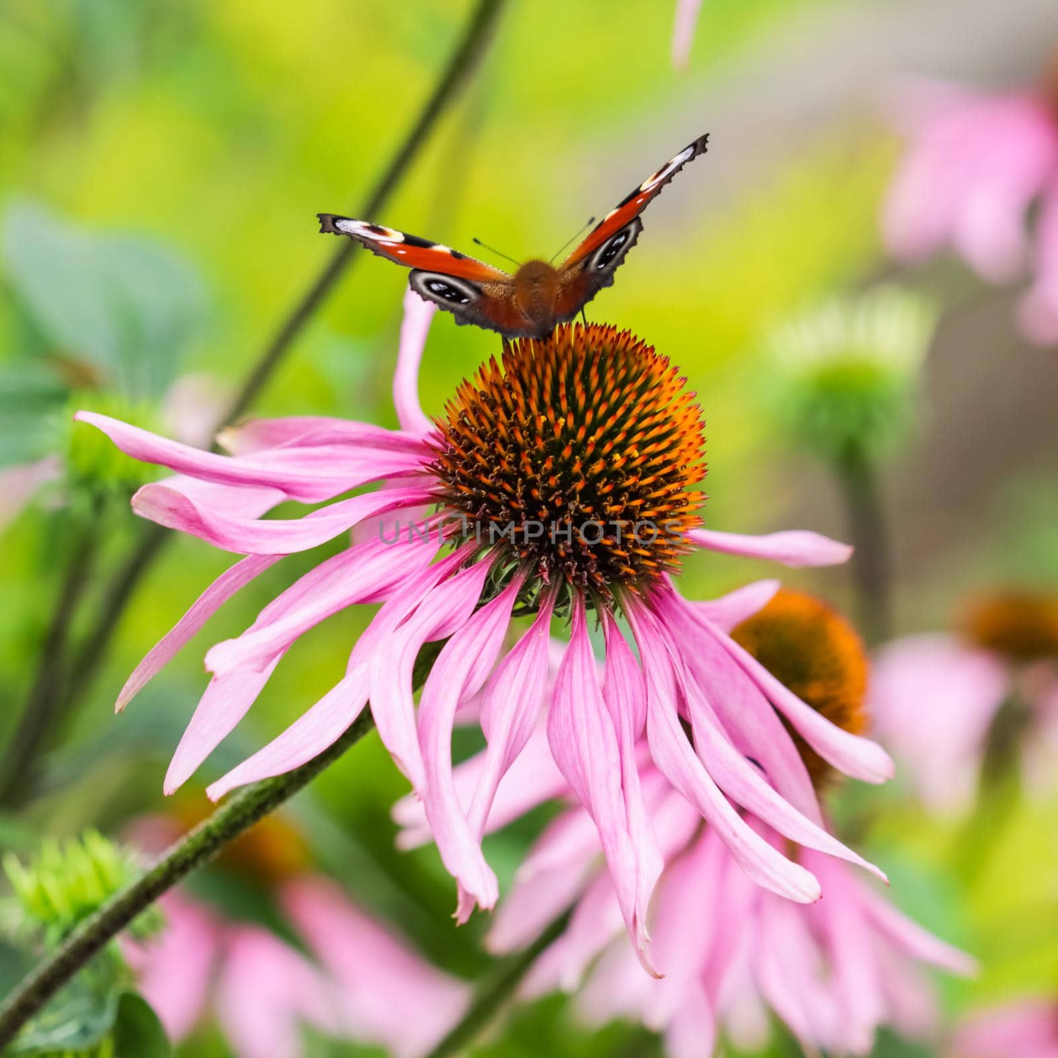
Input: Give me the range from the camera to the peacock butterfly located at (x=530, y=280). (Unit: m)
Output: That's 0.24m.
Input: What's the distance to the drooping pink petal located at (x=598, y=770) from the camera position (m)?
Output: Roughly 0.22m from the viewpoint.
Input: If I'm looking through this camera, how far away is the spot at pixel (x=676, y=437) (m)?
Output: Roughly 0.26m from the viewpoint.
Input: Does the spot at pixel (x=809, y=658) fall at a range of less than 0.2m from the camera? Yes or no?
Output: no
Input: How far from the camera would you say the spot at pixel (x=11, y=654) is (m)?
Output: About 0.34m from the camera.
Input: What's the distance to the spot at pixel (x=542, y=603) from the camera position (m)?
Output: It's 0.24m away.
